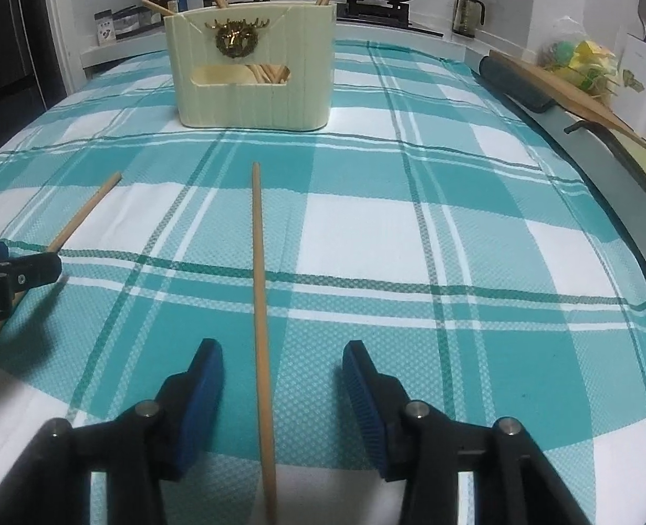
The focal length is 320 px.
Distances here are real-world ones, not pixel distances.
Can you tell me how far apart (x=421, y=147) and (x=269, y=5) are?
186mm

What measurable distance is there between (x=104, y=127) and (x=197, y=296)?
30.5 centimetres

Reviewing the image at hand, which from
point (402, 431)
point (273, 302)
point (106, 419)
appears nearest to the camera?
point (402, 431)

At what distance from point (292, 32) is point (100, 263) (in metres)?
0.229

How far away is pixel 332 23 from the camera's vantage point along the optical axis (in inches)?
9.00

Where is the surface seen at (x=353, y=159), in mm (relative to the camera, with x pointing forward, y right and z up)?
(257, 26, 85)

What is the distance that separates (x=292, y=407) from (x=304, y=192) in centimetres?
14.6

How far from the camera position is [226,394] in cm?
12.5

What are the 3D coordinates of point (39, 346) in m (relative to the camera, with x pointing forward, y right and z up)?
(0.120, -0.151, -0.047)

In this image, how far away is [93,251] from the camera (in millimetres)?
170

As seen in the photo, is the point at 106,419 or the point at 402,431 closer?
the point at 402,431

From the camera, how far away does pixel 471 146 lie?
0.982ft

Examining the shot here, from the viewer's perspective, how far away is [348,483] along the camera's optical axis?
103 millimetres

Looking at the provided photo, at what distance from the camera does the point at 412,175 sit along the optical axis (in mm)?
248

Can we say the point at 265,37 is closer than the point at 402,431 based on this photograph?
No

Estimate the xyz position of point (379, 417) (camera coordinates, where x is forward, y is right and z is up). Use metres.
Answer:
(0.080, 0.016, -0.042)

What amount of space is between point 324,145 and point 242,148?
7.1cm

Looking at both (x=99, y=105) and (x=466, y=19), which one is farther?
(x=466, y=19)

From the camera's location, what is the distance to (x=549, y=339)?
15.1 cm

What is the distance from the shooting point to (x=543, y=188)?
262 millimetres

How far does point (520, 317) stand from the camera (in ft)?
0.529

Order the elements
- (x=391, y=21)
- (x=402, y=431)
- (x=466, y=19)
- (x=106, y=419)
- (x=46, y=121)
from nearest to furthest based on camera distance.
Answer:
(x=402, y=431)
(x=106, y=419)
(x=46, y=121)
(x=391, y=21)
(x=466, y=19)

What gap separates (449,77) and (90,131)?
60.2 centimetres
